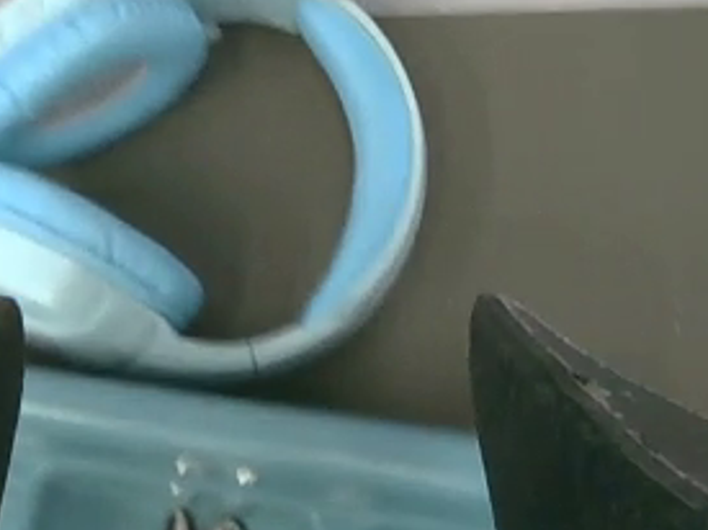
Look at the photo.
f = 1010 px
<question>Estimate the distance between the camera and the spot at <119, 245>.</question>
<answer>around 0.367 m</answer>
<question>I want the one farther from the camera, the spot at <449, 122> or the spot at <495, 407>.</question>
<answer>the spot at <449, 122></answer>
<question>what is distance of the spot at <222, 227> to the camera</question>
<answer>around 0.444 m</answer>
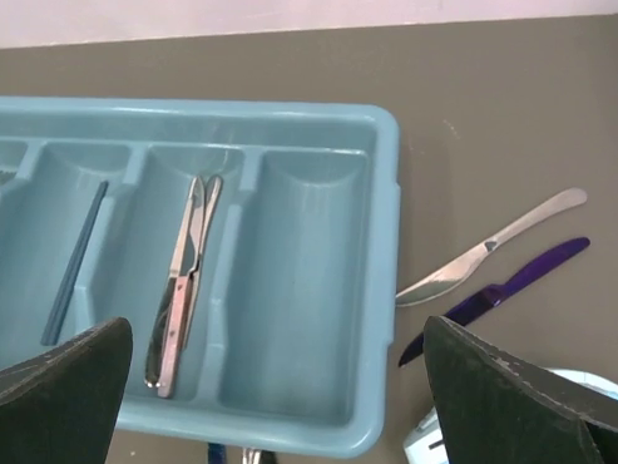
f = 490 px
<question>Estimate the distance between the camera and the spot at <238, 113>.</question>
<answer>around 0.458 m</answer>
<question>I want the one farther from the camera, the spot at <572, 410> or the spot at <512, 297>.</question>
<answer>the spot at <512, 297></answer>
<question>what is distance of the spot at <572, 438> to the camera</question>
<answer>around 0.074 m</answer>
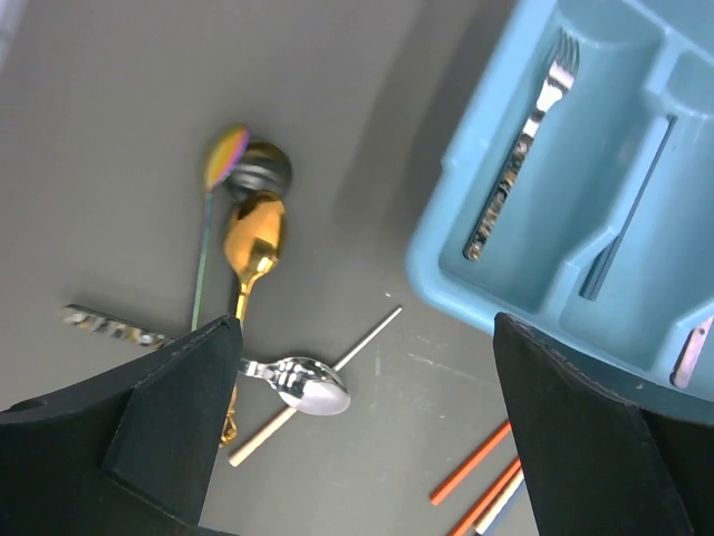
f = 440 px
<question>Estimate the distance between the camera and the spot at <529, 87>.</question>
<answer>around 0.360 m</answer>
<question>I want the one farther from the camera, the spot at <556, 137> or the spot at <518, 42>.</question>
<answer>the spot at <556, 137></answer>
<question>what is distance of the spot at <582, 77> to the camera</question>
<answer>around 0.369 m</answer>
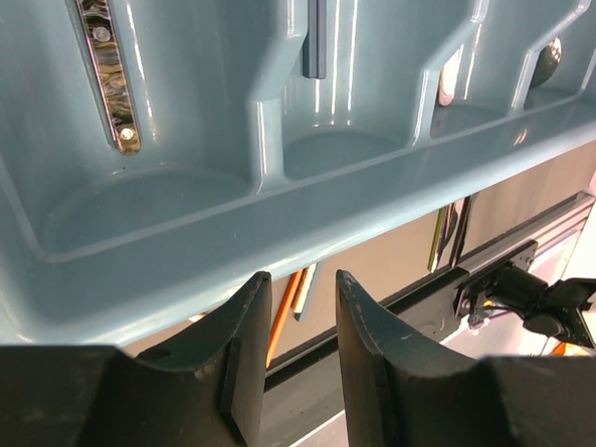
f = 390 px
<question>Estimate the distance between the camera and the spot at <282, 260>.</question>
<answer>around 0.185 m</answer>
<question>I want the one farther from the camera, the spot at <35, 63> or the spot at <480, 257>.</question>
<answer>the spot at <480, 257></answer>
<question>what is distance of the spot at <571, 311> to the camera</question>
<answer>around 0.486 m</answer>
